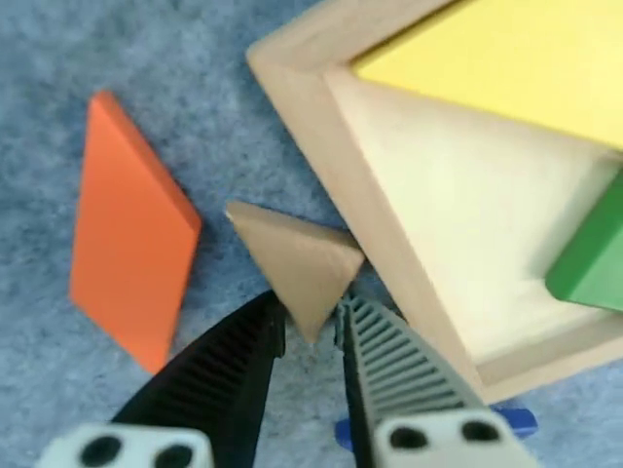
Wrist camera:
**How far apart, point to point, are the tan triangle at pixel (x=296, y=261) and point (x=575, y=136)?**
6.3 cm

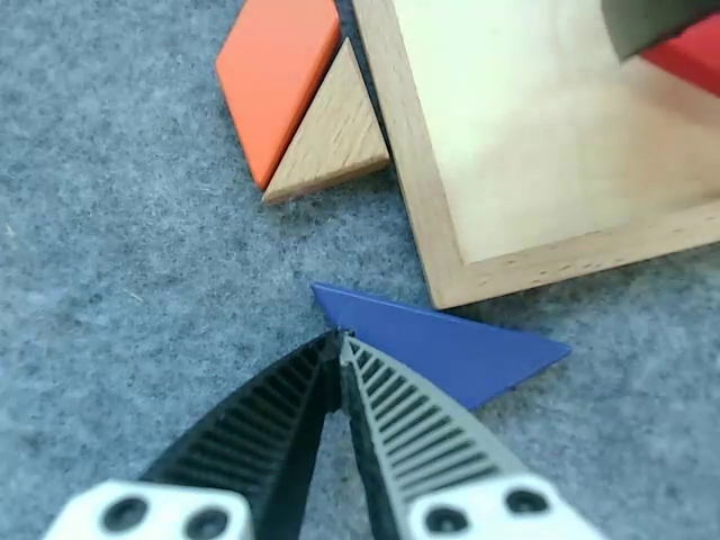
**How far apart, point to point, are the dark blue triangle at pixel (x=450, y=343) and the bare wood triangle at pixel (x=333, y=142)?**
5.7 cm

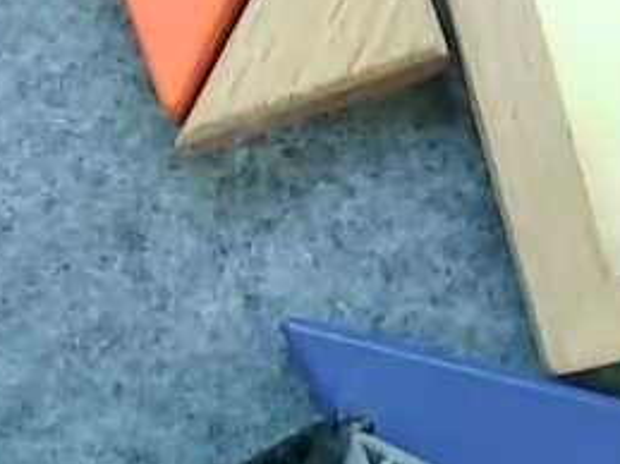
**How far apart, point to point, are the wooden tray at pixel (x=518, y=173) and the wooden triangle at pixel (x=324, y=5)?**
3.0 cm

